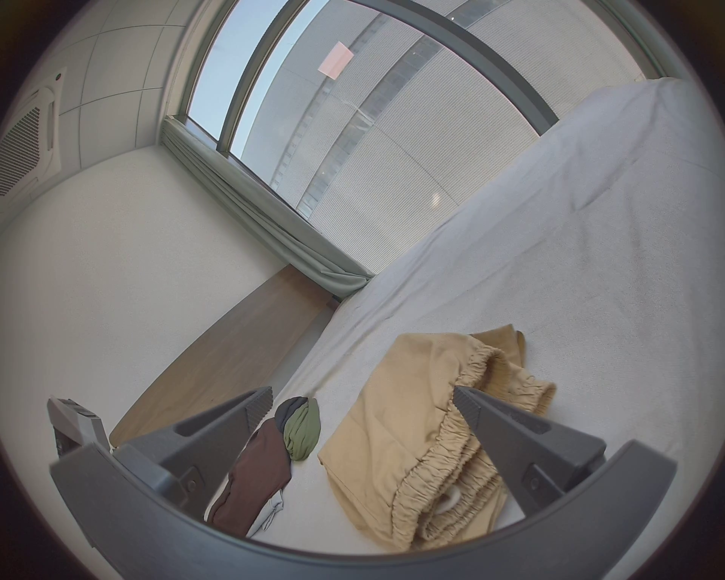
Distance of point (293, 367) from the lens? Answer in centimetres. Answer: 98.7 cm.
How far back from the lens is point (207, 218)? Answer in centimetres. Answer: 114.6 cm.
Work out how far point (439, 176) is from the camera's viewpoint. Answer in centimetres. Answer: 89.7 cm.
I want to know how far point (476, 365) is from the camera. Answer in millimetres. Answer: 134 mm.
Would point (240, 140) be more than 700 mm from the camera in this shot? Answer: Yes.
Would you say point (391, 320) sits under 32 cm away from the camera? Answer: No.
